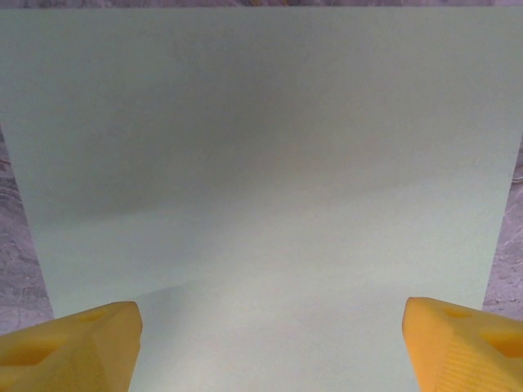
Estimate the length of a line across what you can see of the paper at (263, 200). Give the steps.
Real size ≈ 19.6 cm
Edges: (22, 200), (506, 200)
Size in the image = 506 - 22 = 484 px
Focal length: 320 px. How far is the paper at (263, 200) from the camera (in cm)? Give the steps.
Depth = focal length × real size / size in the image = 320 × 19.6 / 484 = 13.0 cm
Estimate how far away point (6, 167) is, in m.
0.12
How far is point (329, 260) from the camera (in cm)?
13.9
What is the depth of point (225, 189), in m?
0.13
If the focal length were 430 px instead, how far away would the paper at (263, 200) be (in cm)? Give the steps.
Depth = focal length × real size / size in the image = 430 × 19.6 / 484 = 17.4 cm
